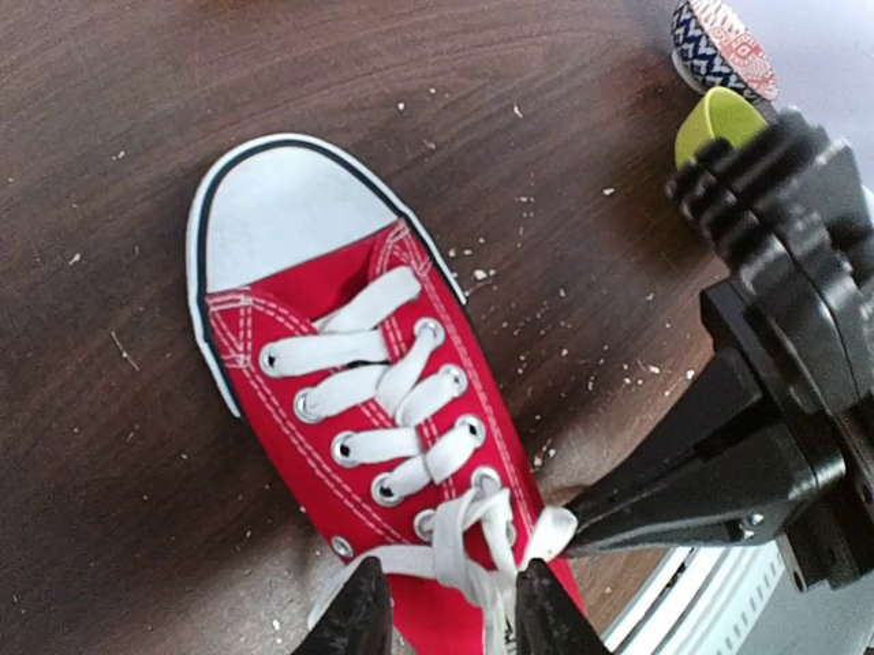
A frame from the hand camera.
Starting from the current fingertip position, how should the arm move in the gripper frame to reach the red sneaker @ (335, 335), in cm? A rough figure will do. Format: JSON Positive means right and down and forward. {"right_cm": -3, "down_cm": -4, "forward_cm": 5}
What's the remaining forward stroke to the patterned bowl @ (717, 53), in cm? A rough figure will do. Format: JSON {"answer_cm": 25}
What side-to-side motion aligns the claw with the patterned bowl, in cm? A rough figure will do. Format: JSON Positive means right. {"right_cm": 19}
